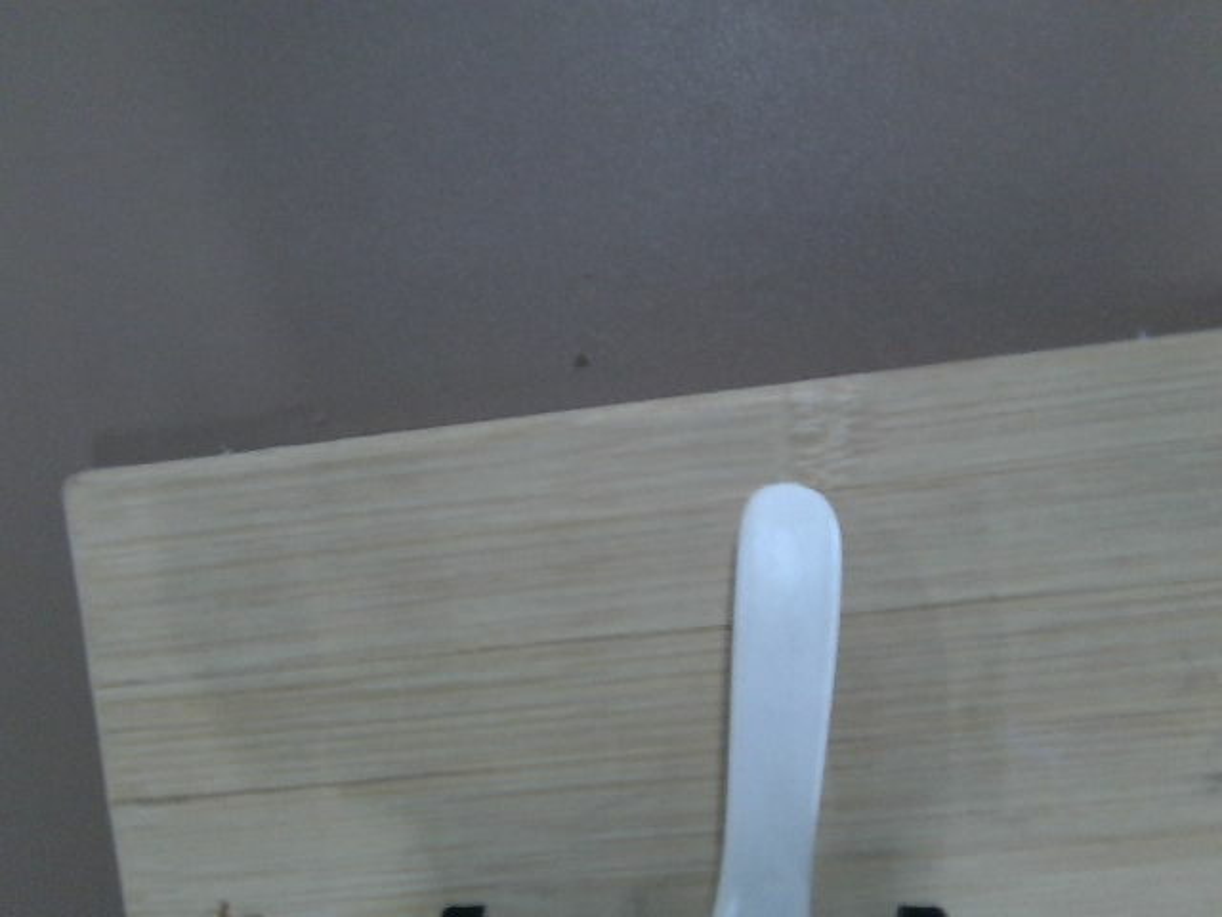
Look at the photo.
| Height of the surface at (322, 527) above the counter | 17 mm. |
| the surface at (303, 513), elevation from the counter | 17 mm. |
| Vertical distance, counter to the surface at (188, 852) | 18 mm. |
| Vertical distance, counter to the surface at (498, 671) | 18 mm. |
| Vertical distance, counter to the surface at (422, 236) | 0 mm. |
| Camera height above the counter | 174 mm. |
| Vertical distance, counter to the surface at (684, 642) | 18 mm. |
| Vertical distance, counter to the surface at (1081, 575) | 17 mm. |
